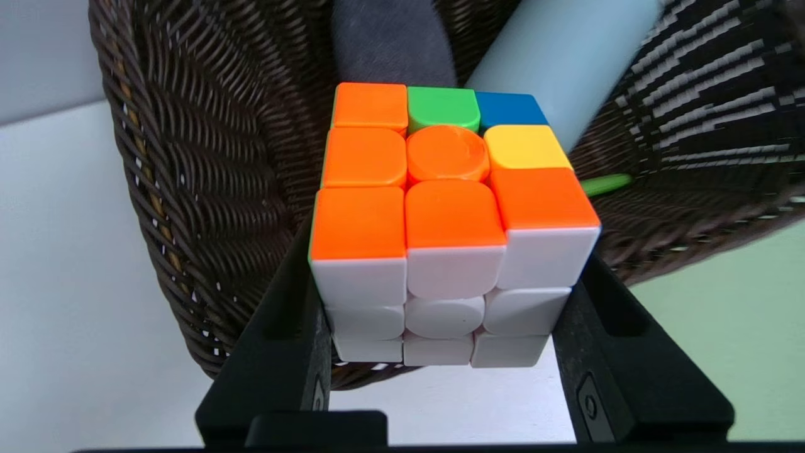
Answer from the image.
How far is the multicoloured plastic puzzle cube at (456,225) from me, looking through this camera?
approximately 7.9 centimetres
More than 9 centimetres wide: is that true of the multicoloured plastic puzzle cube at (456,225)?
no
